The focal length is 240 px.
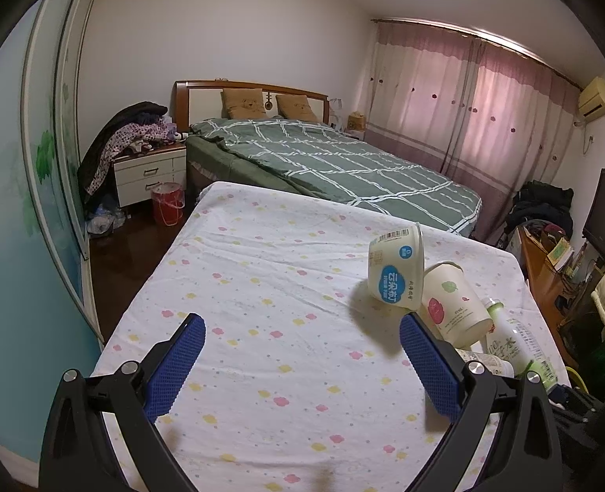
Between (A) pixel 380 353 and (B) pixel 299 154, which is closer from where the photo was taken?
(A) pixel 380 353

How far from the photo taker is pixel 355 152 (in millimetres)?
1874

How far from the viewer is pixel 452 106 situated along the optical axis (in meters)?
2.118

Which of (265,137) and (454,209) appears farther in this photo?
(265,137)

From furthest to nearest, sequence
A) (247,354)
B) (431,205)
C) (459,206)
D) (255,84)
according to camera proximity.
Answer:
(255,84) > (459,206) > (431,205) > (247,354)

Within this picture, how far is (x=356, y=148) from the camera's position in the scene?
2.089 meters

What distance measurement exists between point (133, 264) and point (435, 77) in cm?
356.5

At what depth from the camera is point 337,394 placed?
0.157 metres

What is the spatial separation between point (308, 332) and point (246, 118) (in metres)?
2.117

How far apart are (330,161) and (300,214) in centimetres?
121.2

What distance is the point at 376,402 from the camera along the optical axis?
153mm

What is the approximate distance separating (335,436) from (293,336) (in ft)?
0.302

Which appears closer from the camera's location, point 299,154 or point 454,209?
point 454,209

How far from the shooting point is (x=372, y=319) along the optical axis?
0.739ft

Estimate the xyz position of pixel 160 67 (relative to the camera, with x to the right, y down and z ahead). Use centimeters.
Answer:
(-115.0, -147.1, 131.7)

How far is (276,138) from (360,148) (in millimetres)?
826

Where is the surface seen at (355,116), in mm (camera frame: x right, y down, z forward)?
(782, -1878, 3111)

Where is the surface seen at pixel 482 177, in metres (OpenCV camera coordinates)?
(2.043, -0.782, 2.116)

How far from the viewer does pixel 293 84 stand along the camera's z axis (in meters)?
2.284

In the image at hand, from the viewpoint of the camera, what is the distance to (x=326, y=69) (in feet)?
7.940

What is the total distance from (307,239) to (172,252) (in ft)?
0.558

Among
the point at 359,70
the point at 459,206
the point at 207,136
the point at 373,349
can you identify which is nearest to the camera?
the point at 373,349

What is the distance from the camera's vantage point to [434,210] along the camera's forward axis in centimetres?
106.8
